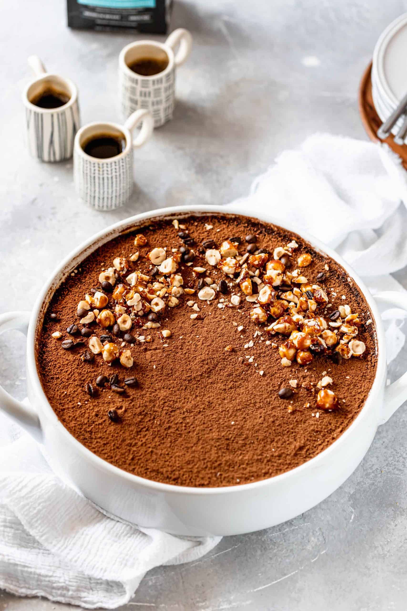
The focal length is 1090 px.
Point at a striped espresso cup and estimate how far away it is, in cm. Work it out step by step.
Pixel: (50, 120)
Edges: (38, 57), (55, 160)
Apparent size = sqrt((55 - 38)^2 + (160 - 57)^2) = 104 px
Physical size: about 10.2 cm
Distance = focal length * physical size / apparent size = 1090 * 10.2 / 104 = 106.9 cm
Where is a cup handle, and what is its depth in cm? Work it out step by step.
Pixel: (144, 126)
Edges: (140, 108), (140, 146)
Apparent size = 146 - 108 = 38 px
Physical size: about 3.7 cm
Distance = focal length * physical size / apparent size = 1090 * 3.7 / 38 = 106.1 cm
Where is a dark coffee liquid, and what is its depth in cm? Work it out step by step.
Pixel: (104, 146)
Edges: (82, 148), (125, 143)
Apparent size = sqrt((125 - 82)^2 + (148 - 143)^2) = 43 px
Physical size: about 4.1 cm
Distance = focal length * physical size / apparent size = 1090 * 4.1 / 43 = 103.9 cm
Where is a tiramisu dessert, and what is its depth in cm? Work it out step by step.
Pixel: (208, 351)
Edges: (37, 354), (374, 349)
Apparent size = sqrt((374 - 37)^2 + (354 - 349)^2) = 337 px
Physical size: about 26.4 cm
Distance = focal length * physical size / apparent size = 1090 * 26.4 / 337 = 85.4 cm
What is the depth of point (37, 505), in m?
0.84
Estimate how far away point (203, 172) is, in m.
1.09
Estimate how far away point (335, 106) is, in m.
1.16
